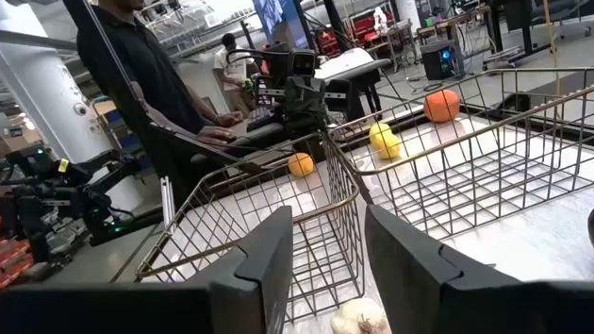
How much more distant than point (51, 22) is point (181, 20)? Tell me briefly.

About 81.4 centimeters further away.

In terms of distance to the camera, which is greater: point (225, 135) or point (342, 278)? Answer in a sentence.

My answer is point (225, 135).

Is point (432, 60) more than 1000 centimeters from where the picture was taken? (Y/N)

N

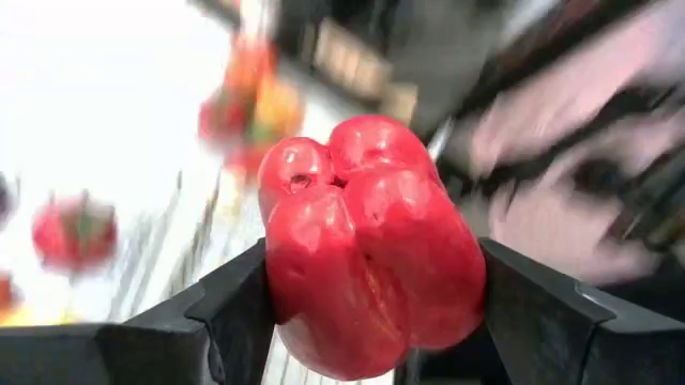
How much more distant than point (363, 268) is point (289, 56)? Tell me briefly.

About 59.5 centimeters further away.

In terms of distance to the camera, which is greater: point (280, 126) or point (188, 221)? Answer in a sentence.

My answer is point (280, 126).

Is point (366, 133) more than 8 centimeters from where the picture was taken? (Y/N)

Y

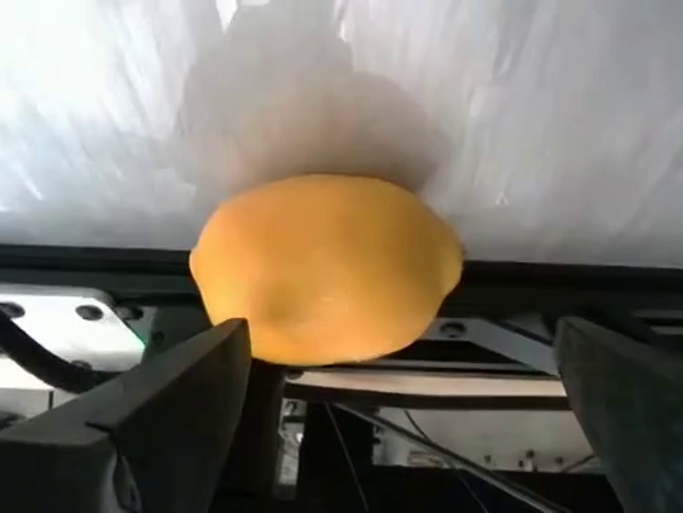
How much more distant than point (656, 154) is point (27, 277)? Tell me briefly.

About 4.2 centimeters further away.

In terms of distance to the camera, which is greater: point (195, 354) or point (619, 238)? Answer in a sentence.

My answer is point (619, 238).

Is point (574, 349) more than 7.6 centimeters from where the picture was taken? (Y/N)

Y

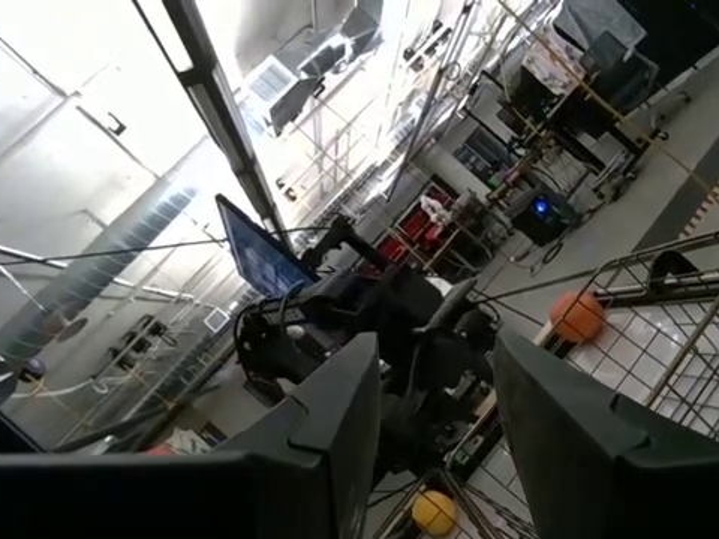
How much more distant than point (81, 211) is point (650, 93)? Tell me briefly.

About 126.2 centimeters further away.

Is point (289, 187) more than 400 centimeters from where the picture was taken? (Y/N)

Y

